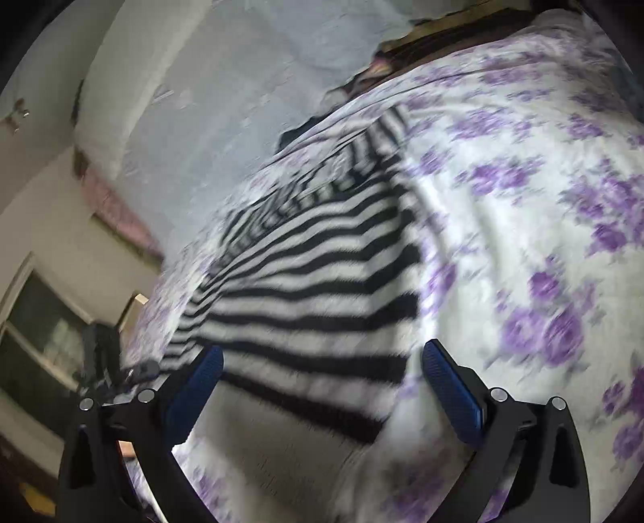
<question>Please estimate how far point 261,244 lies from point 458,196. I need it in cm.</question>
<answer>approx 23.5 cm</answer>
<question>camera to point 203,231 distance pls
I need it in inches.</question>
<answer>Approximately 36.3 in.</answer>
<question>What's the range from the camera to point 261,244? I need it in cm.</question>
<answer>Its depth is about 30.3 cm.</answer>
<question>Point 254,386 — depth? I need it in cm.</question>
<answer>The depth is 15.1 cm.</answer>
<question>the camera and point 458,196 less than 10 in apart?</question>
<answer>Yes</answer>
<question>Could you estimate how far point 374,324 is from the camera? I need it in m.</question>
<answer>Depth: 0.125 m.</answer>
